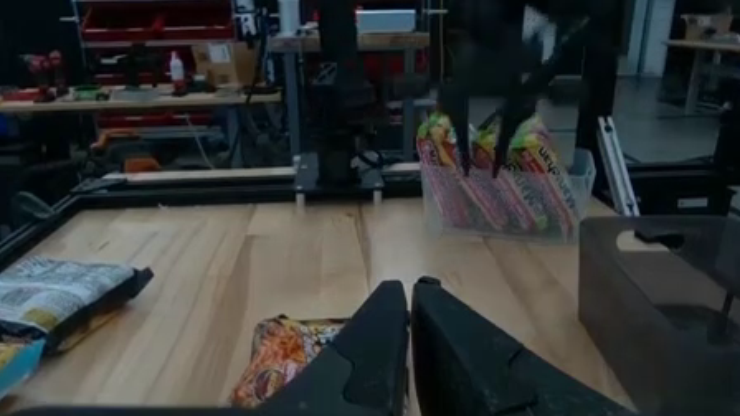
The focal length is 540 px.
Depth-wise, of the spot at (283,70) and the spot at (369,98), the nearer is the spot at (369,98).
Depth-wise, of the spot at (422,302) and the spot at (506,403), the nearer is the spot at (506,403).
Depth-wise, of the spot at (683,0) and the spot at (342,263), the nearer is the spot at (342,263).
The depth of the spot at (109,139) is 112 inches.
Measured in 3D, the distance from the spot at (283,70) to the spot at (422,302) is 104 inches.
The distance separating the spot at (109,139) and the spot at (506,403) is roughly 123 inches.
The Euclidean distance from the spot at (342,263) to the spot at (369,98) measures 10 inches.
